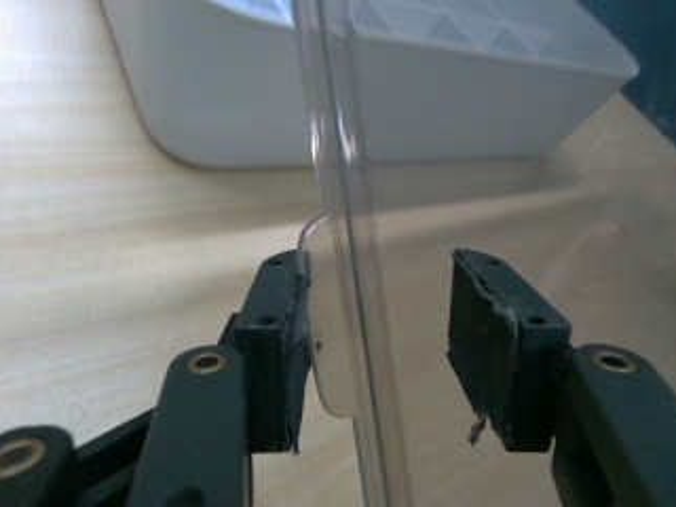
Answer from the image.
depth of the spot at pixel column 163, row 241: 175 mm
depth of the spot at pixel column 201, row 372: 64 mm
depth of the spot at pixel column 58, row 237: 159 mm
depth of the spot at pixel column 231, row 30: 148 mm
